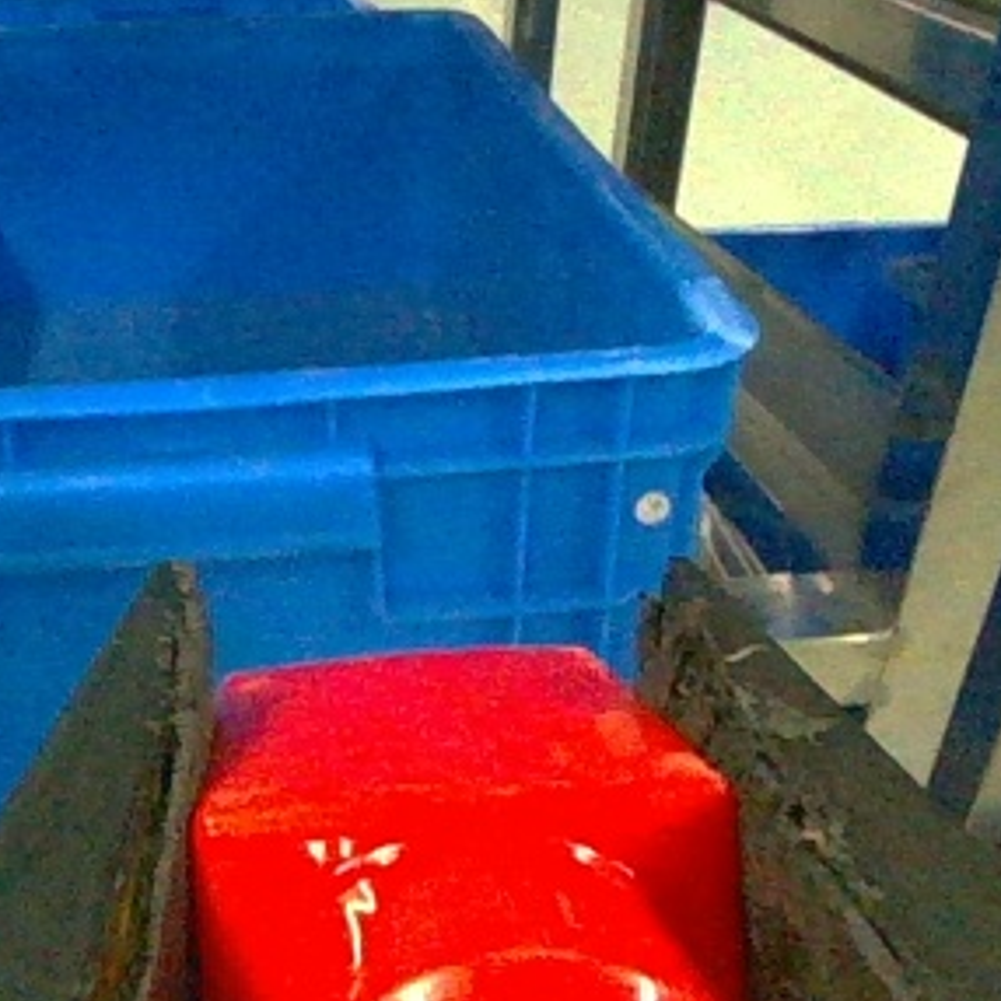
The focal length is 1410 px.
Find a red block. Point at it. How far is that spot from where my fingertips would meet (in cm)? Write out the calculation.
Where the fingertips would meet: at (427, 620), depth ≈ 10.1 cm
Red block: at (467, 880), depth ≈ 7.1 cm
Ahead = object depth - fingertip depth = 7.1 - 10.1 = -3.0 cm
Right of the fingertips ≈ -0.1 cm
Down from the fingertips ≈ 0.7 cm
Distance = √(ahead² + right² + down²) = √((-3.0)² + (-0.1)² + 0.7²) = 3.1 cm
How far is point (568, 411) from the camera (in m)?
0.372
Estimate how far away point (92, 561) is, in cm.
36.3
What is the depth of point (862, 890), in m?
0.070
